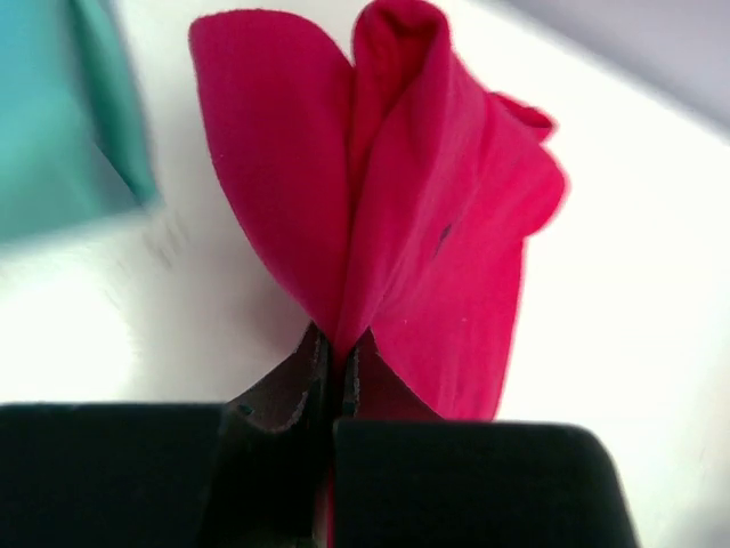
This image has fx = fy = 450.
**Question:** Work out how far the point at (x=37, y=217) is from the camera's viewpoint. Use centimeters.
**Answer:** 18.4 cm

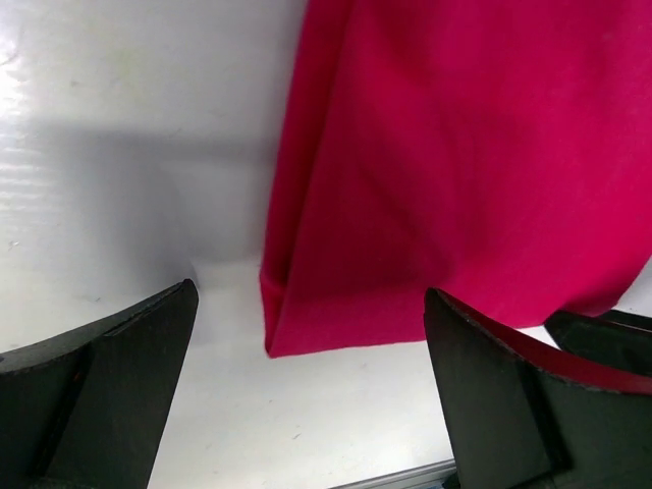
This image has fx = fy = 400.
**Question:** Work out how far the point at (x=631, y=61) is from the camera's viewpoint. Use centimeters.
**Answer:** 14.3 cm

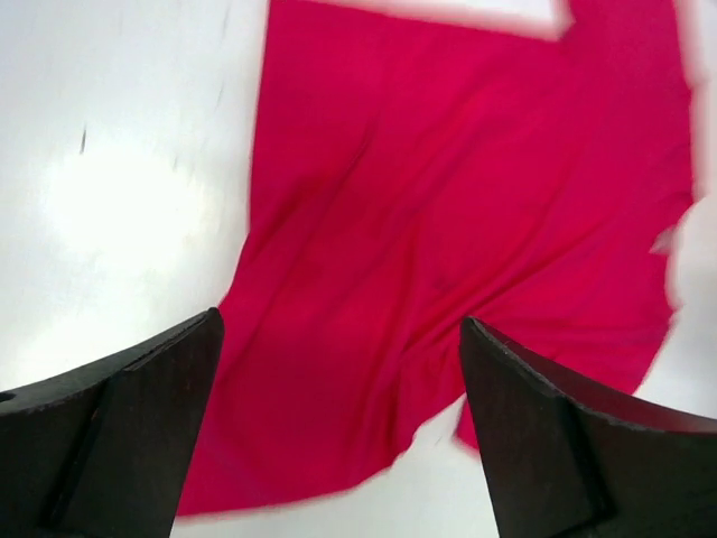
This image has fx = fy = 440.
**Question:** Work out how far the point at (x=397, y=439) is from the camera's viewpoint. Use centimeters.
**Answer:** 39.7 cm

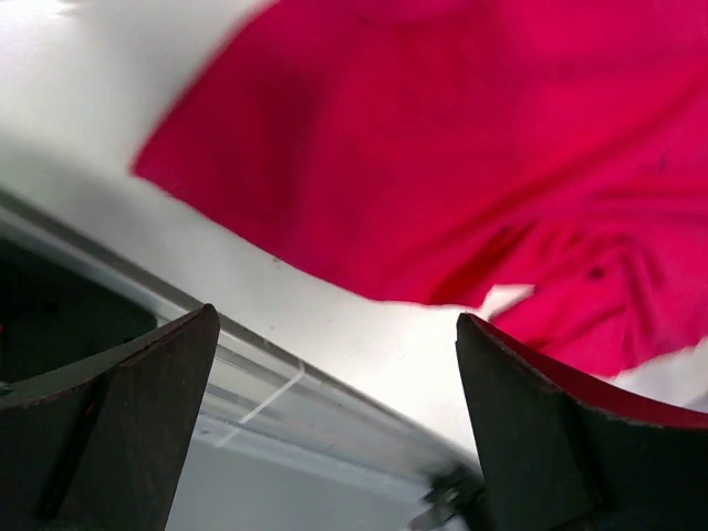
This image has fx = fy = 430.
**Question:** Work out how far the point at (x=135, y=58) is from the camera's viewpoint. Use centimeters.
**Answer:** 15.3 cm

